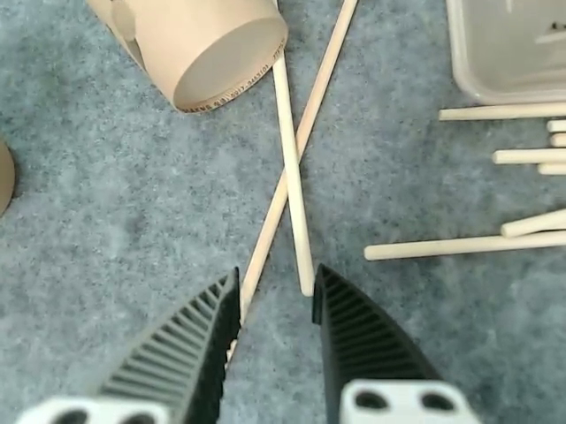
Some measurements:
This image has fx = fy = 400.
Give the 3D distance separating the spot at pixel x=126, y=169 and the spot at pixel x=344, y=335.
I'd say 12.5 cm.
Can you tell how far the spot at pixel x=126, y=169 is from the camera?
Depth: 17.5 cm.
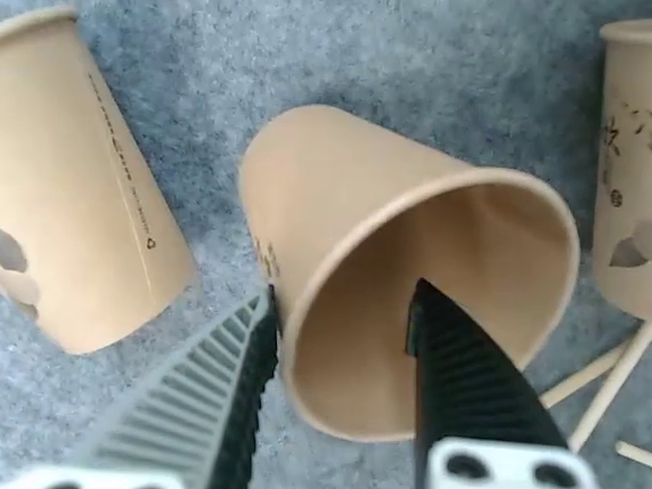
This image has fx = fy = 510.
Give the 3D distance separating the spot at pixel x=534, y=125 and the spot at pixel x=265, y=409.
I'd say 15.8 cm.
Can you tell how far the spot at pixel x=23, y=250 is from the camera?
Depth: 14.0 cm.
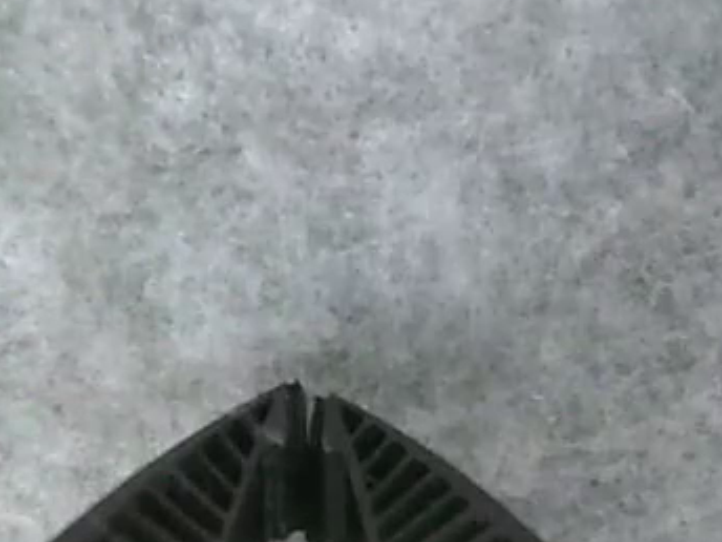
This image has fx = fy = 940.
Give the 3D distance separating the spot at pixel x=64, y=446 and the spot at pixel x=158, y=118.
I'd say 4.5 cm.
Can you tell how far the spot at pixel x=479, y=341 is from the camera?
Depth: 12.6 cm.
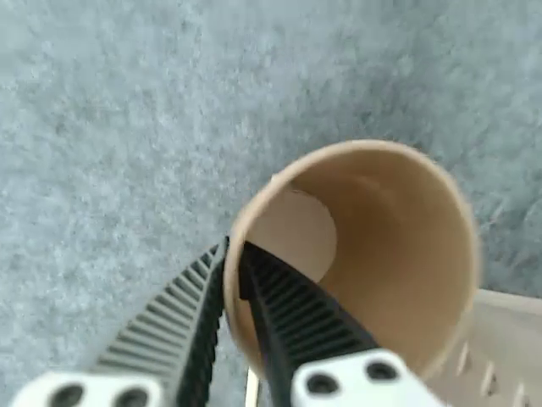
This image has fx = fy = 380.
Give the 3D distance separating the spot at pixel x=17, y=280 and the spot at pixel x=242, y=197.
I'd say 11.5 cm.
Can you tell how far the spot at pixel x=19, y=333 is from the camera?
Depth: 18.7 cm.
